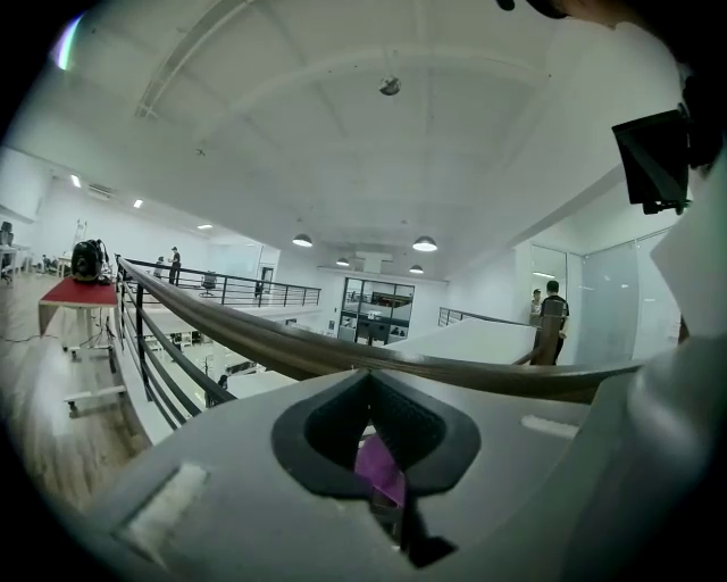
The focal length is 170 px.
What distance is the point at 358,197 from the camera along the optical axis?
4076 mm

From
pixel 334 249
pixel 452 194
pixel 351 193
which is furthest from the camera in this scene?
pixel 334 249

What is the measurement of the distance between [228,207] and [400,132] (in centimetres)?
398.0

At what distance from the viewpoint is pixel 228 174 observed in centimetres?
281.5

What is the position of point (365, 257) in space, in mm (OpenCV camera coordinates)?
(-41, -1061, 6237)

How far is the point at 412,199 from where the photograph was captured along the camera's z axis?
3.802 metres

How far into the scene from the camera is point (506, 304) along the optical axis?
243.6 cm

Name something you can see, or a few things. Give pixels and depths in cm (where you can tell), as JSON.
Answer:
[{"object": "cloth", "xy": [382, 473]}, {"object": "handrail", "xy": [285, 342], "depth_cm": 25.2}]

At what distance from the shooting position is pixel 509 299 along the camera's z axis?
2.355m

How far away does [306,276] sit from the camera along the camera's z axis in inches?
283.26

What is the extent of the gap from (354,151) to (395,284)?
5785 millimetres

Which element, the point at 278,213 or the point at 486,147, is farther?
the point at 278,213

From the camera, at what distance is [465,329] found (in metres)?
1.533

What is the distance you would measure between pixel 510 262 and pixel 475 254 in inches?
42.43

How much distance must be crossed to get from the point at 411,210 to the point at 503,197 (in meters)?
2.442

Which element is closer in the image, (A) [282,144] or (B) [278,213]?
(A) [282,144]

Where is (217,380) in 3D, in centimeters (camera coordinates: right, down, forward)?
(-382.7, 242.2, 326.5)

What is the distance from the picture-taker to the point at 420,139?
217.5cm
